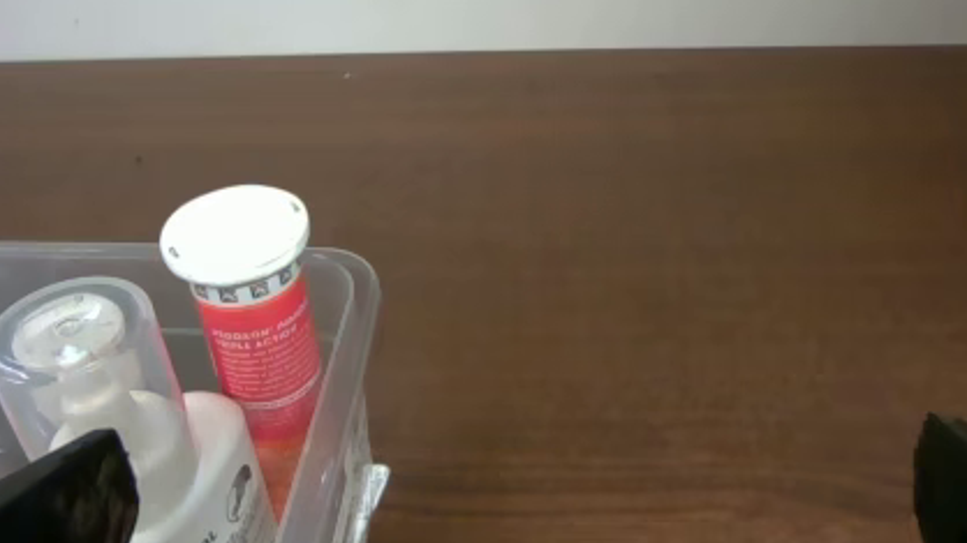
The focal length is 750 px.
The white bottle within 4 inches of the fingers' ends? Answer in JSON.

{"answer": false}

